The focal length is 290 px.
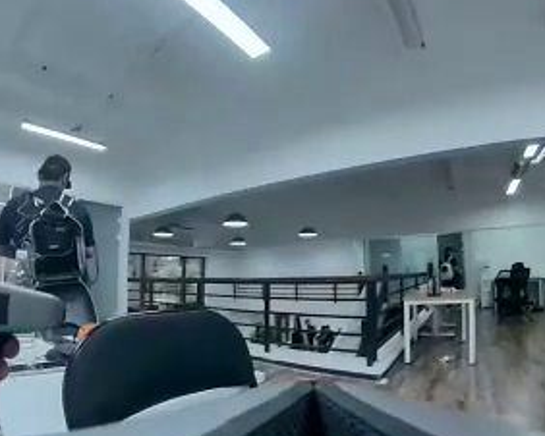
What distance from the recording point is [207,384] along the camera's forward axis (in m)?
0.615

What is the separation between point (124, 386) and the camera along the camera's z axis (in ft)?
1.575

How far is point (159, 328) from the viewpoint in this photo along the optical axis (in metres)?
0.583

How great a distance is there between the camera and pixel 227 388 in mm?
649

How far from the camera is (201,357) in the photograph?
0.631 m

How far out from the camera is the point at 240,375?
687 millimetres

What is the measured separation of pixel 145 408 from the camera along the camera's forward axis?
495 mm

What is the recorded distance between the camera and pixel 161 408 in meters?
0.508

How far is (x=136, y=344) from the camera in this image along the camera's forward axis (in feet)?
1.741
